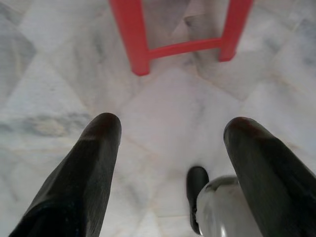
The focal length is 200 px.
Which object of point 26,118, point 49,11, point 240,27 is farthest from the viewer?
point 49,11

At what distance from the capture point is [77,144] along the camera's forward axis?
72mm

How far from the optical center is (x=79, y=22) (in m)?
0.741

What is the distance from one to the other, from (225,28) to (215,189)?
1.240 ft

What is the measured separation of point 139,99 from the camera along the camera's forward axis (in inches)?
26.13

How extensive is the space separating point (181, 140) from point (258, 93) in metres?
0.291

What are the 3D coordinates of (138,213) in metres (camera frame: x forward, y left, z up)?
(0.638, 0.067, -0.302)

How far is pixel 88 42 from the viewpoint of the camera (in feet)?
2.331

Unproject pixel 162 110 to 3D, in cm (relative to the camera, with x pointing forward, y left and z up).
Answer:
(65.3, -1.3, 2.9)

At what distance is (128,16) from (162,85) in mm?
300

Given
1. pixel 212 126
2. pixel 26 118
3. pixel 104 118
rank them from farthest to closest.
1. pixel 26 118
2. pixel 212 126
3. pixel 104 118

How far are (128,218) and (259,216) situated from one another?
0.649 meters

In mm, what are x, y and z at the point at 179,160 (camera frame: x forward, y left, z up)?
(635, -66, -130)

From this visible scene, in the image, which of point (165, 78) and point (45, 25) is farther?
point (45, 25)

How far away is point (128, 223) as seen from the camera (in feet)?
2.099

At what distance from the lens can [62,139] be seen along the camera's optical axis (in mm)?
685

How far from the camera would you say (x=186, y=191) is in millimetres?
620

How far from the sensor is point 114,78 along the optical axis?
679mm

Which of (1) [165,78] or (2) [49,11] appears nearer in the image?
(1) [165,78]

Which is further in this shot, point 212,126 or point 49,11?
point 49,11

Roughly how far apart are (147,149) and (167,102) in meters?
0.168

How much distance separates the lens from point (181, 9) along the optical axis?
2.219ft

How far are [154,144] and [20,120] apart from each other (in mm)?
490
